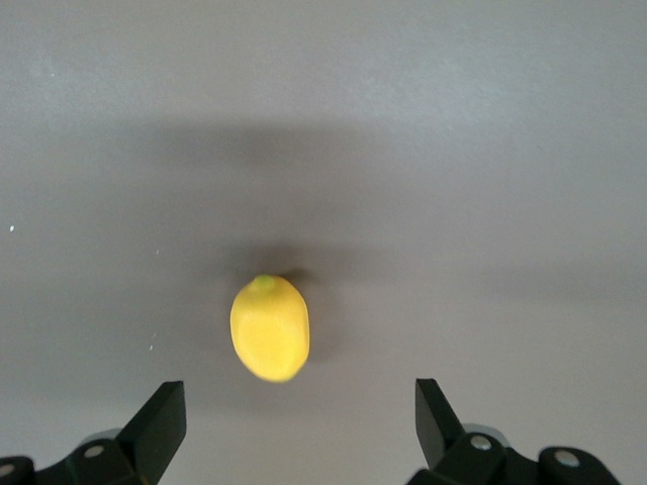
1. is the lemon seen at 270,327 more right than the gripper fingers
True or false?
false
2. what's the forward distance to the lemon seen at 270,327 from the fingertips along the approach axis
~132 mm
